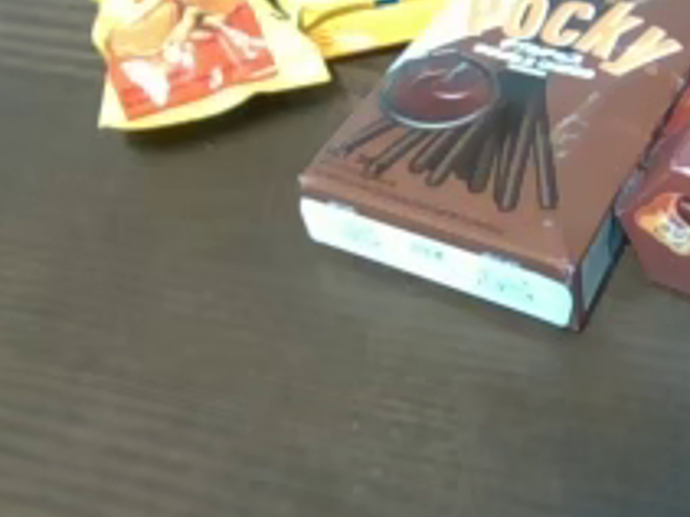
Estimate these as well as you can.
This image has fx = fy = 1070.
- What's the depth to the Pocky box at (492, 93) in metres? Just the number.
= 0.283
- What is the distance between the camera and the surface at (570, 283) in metres? Just the number.
= 0.246
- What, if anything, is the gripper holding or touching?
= No gripper is visible in the image, and nothing can be seen being held or touched.
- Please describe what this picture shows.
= The picture shows a brown Pocky box lying on a dark wood-grain surface, with yellow packaging to its left and part of a dark red package at the right edge.
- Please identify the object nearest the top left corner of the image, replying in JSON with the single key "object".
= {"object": "yellow packet with a red printed area"}
- camera to the surface at (403, 472) distance pls
Answer in metres. Just the number.
= 0.240
